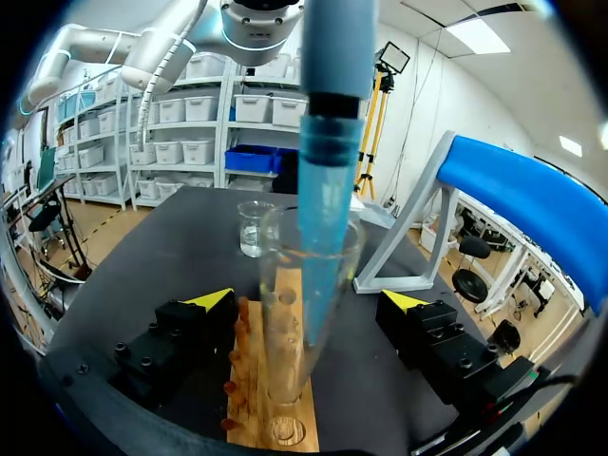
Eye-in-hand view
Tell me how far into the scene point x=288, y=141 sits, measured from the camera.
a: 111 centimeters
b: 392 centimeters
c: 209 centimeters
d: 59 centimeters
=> c
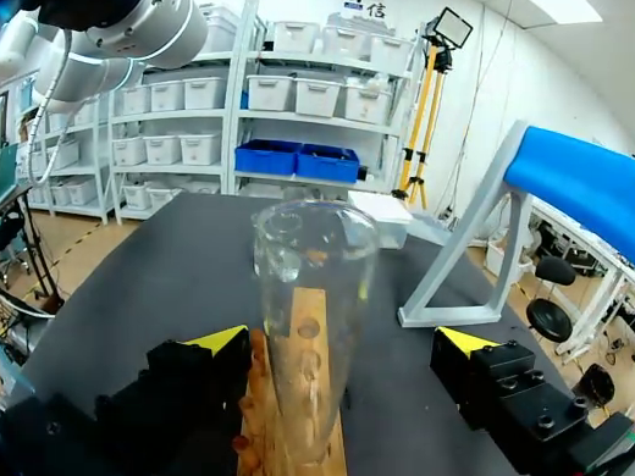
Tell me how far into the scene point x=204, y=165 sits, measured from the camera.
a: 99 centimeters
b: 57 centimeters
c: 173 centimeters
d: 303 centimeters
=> c
